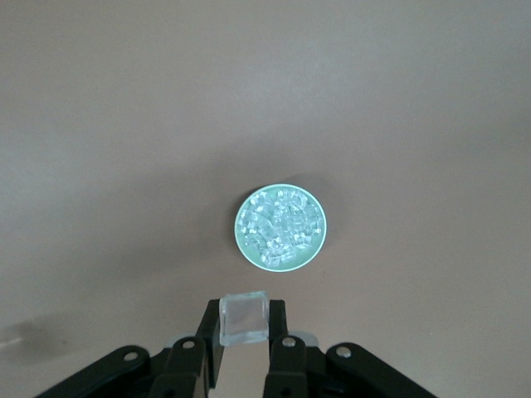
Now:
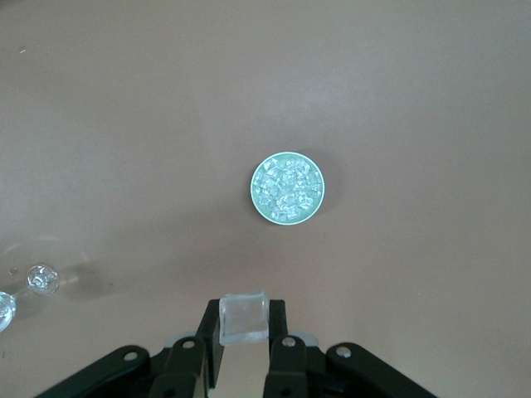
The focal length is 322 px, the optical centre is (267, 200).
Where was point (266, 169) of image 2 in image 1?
[254, 205]
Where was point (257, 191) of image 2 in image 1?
[243, 230]
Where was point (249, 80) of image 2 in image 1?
[227, 89]
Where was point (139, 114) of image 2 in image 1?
[86, 136]
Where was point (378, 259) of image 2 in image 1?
[386, 298]
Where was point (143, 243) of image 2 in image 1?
[102, 293]
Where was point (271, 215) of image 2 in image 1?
[261, 258]
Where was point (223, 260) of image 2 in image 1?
[203, 309]
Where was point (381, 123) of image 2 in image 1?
[392, 141]
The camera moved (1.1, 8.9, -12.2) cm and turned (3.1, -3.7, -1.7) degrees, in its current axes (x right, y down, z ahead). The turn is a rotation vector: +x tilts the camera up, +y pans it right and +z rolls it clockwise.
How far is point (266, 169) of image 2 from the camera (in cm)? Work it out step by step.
Same point in image 1: (254, 205)
Lens distortion: small
Without the rotation = (254, 205) rotated by (-3.1, 3.7, 1.7) degrees = (274, 222)
Parallax in y = 222 - 169 = 53 px
Pixels from centre = 222 - 200 = 22 px
Depth = (focal length * move down - pixels from centre * move ahead) / parallax = (322 * 8.9 - 22 * (-12.2)) / 53 = (2865.8 - (-268.4)) / 53 = 3134.2 / 53 = 59.1 cm
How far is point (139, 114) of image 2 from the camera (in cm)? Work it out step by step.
Same point in image 1: (86, 136)
Lens distortion: small
Without the rotation = (86, 136) rotated by (-3.1, 3.7, 1.7) degrees = (116, 151)
Parallax in y = 151 - 114 = 37 px
Pixels from centre = 151 - 200 = -49 px
Depth = (focal length * move down - pixels from centre * move ahead) / parallax = (322 * 8.9 - (-49) * (-12.2)) / 37 = (2865.8 - 597.8) / 37 = 2268 / 37 = 61.3 cm
